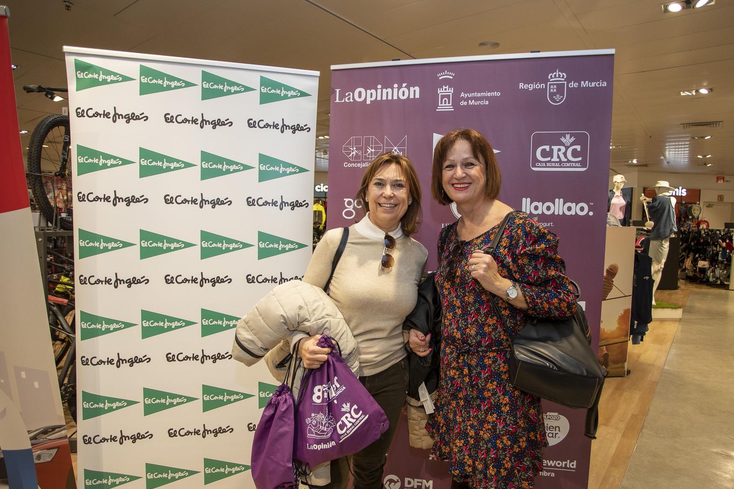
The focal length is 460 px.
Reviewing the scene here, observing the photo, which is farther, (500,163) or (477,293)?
(500,163)

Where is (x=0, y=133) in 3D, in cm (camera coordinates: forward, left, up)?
(174, 132, 40)

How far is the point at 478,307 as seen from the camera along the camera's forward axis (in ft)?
4.76

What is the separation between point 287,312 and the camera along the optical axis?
4.83ft

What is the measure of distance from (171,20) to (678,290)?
11.6 meters

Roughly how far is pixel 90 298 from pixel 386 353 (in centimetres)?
137

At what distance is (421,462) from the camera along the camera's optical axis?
2205 millimetres

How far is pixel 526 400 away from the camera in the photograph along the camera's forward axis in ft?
4.78

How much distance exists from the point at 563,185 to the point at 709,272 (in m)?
12.6

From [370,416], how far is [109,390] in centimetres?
134

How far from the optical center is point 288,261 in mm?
2244

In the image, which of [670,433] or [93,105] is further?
[670,433]

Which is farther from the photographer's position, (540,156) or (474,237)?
(540,156)

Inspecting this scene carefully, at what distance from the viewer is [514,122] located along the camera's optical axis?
204 cm

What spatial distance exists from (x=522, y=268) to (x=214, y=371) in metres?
1.54

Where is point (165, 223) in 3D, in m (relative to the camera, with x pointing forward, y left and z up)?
(2.11, 0.90, 0.09)

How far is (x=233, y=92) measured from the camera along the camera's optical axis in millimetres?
2143

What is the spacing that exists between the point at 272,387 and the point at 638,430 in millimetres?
2791

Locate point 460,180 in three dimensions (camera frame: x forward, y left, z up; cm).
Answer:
(149, -31, 21)

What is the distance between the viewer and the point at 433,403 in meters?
1.65

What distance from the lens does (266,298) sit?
1.51 meters

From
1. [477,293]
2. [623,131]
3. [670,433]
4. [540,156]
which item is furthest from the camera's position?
[623,131]

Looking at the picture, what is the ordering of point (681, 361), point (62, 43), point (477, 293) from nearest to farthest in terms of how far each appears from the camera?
point (477, 293) < point (681, 361) < point (62, 43)
